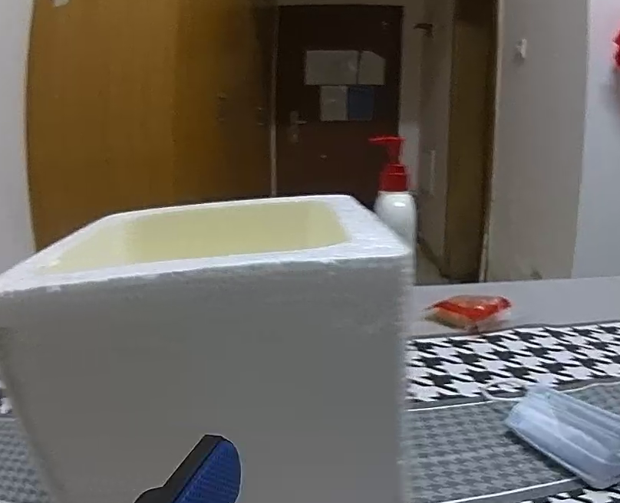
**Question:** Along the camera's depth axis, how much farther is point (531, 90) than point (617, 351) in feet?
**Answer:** About 4.1 feet further away.

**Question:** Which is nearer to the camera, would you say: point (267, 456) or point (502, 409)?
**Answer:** Pretty sure it's point (267, 456).

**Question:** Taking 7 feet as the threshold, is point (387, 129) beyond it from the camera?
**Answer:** yep

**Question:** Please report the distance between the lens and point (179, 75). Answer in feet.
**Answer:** Roughly 4.7 feet from the viewpoint.

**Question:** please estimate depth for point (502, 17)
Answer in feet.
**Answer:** Maybe 6.1 feet.

